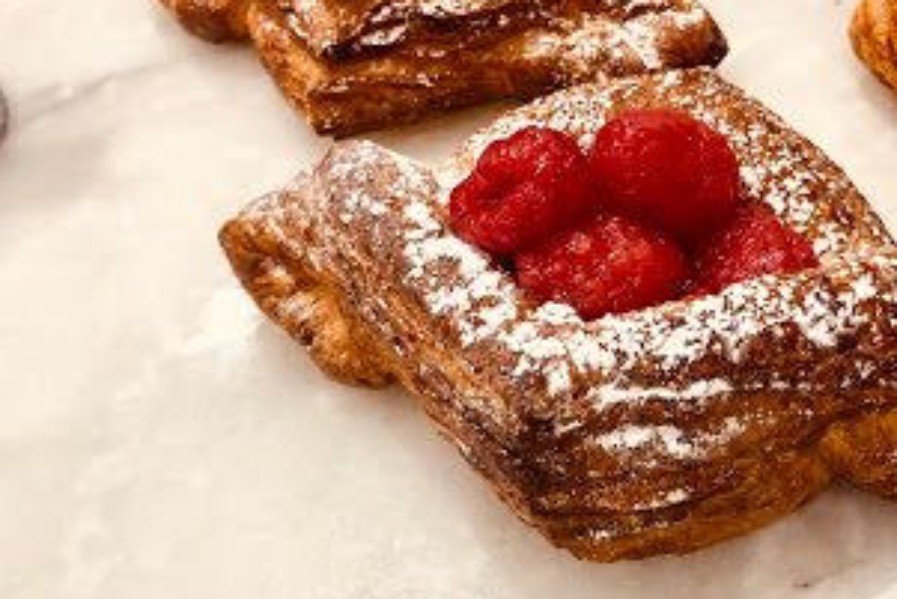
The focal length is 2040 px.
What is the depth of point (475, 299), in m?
0.271
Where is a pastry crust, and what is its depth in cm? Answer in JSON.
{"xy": [669, 368], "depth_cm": 26.2}
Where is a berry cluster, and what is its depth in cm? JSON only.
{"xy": [621, 216], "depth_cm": 27.7}
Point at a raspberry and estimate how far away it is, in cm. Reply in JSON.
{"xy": [606, 266], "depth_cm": 27.2}
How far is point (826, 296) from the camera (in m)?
0.269
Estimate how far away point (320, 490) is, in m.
0.293
